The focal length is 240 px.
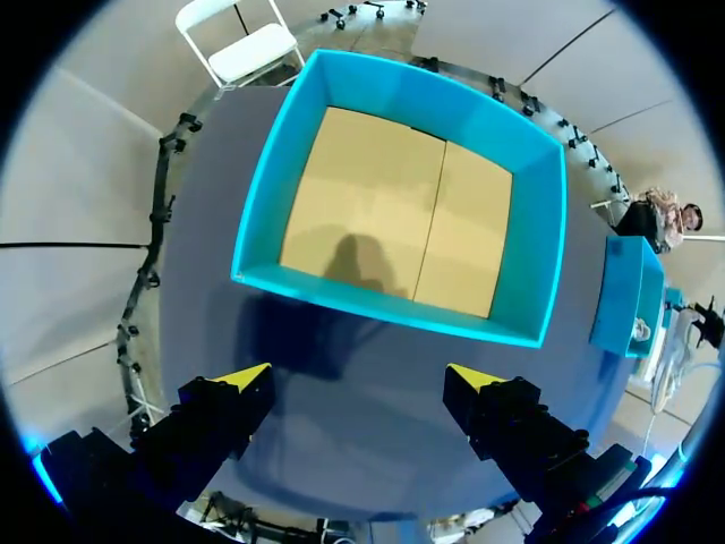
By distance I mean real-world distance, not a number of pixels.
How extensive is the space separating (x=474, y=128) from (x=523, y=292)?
25.8 centimetres

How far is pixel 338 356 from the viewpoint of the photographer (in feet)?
1.198

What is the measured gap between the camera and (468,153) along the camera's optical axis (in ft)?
1.141

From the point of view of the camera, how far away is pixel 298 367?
0.363 metres

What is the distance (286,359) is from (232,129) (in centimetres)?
41.7

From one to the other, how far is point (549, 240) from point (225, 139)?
54.3cm

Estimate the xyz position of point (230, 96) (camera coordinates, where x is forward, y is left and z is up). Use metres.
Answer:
(0.320, 0.257, 0.358)

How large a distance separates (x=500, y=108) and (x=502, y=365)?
43.9cm

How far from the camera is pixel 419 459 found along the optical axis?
15.44 inches

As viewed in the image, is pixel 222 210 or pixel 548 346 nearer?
pixel 222 210

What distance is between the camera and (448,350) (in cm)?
37.5

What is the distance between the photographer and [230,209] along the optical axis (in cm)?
33.9

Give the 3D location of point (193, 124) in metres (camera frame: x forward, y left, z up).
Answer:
(0.992, 1.050, 0.963)

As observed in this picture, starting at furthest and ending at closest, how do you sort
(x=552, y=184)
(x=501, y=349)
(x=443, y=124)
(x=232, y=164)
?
(x=501, y=349) → (x=232, y=164) → (x=443, y=124) → (x=552, y=184)

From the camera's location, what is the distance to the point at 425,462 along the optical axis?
1.293 feet

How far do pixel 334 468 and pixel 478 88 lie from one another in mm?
2012

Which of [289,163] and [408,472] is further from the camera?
[408,472]

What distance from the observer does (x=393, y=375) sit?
0.373 metres

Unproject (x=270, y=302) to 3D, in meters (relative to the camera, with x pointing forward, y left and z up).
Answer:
(0.353, 0.140, -0.038)

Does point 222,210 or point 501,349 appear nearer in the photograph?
point 222,210

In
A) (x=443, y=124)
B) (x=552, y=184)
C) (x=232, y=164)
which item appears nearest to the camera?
(x=552, y=184)

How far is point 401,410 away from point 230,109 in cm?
64.9

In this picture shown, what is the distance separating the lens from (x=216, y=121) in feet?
1.060
